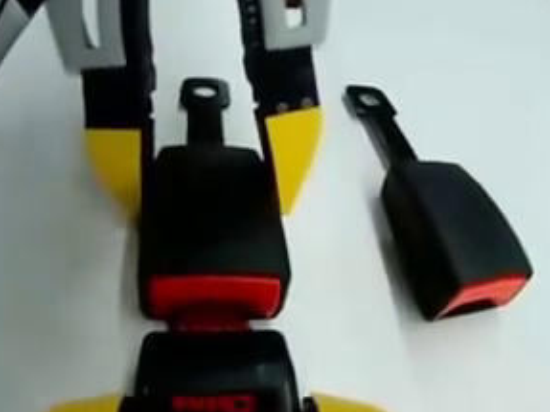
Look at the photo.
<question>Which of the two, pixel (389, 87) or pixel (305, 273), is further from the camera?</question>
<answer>pixel (389, 87)</answer>
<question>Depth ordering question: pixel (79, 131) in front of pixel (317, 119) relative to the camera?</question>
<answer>No.</answer>
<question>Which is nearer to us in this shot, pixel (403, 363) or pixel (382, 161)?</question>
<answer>pixel (403, 363)</answer>
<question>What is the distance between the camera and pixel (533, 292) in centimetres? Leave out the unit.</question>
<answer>17.9</answer>
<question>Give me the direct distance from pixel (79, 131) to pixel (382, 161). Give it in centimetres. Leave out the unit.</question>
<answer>16.4</answer>
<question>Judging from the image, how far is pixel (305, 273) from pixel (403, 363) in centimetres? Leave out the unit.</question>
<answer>5.5</answer>
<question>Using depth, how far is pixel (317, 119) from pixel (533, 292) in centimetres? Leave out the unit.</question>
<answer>14.7</answer>
